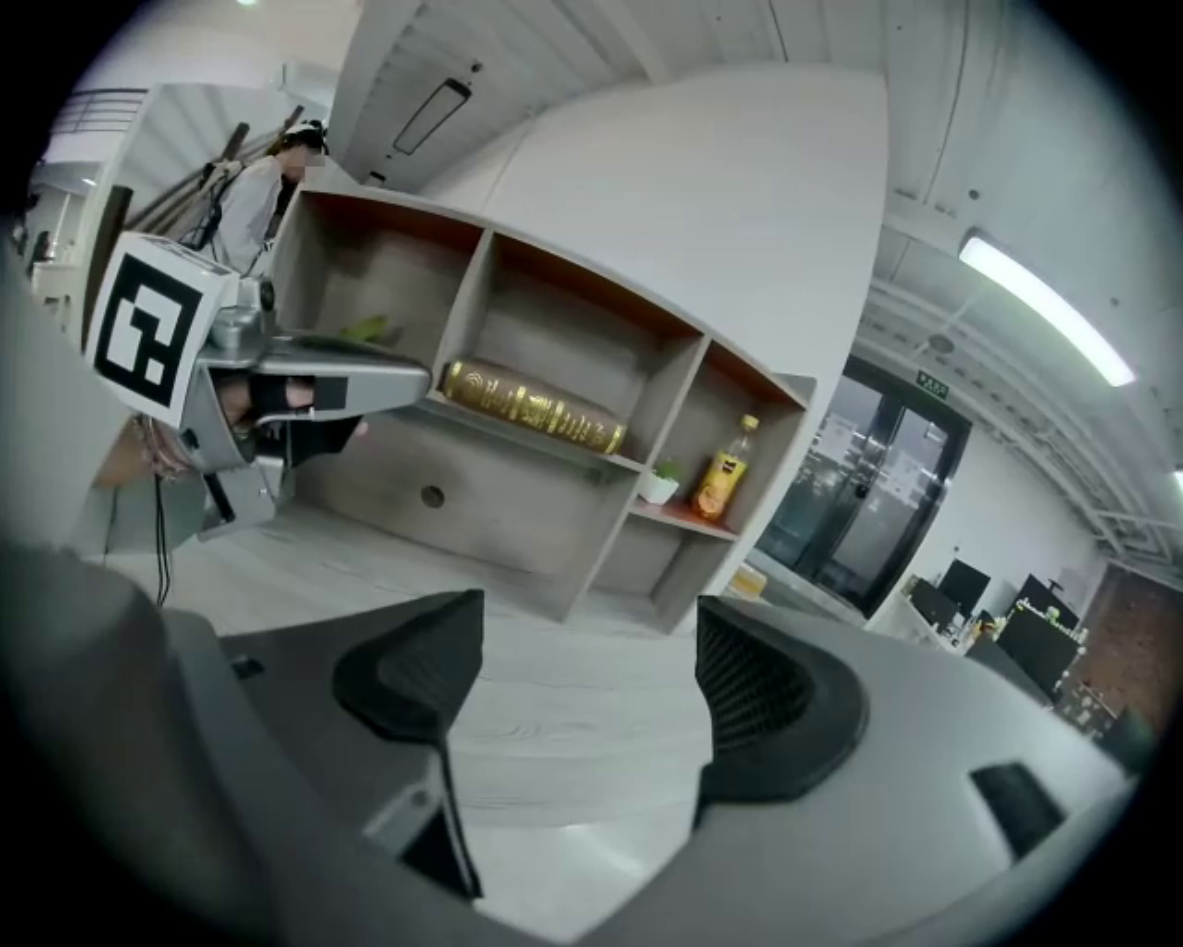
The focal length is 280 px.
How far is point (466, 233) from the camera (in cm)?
28.2
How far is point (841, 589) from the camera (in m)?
2.25
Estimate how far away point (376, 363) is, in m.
0.13
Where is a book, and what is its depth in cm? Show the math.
Position in the image: (535, 407)
Edge pixels: (442, 373), (624, 436)
Apparent span = √((624 - 442)² + (436 - 373)²) = 193 px
Physical span ≈ 22.7 cm
Depth = focal length · physical span / apparent span = 280 · 22.7 / 193 = 32.9 cm
